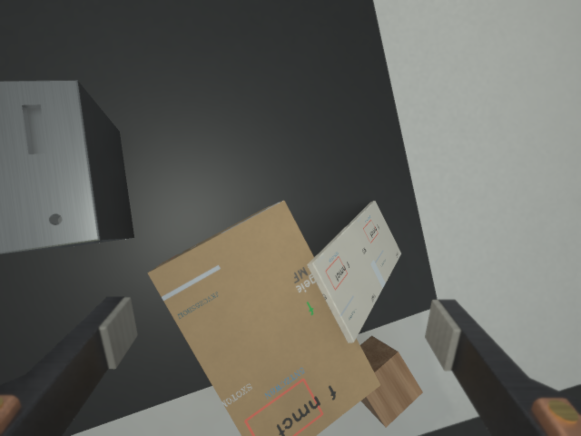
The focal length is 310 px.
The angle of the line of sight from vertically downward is 16 deg.
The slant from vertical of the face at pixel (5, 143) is 90 deg.
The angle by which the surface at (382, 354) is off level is 90 deg.
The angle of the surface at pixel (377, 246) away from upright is 53 deg.
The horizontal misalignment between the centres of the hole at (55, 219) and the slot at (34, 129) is 3.6 cm.
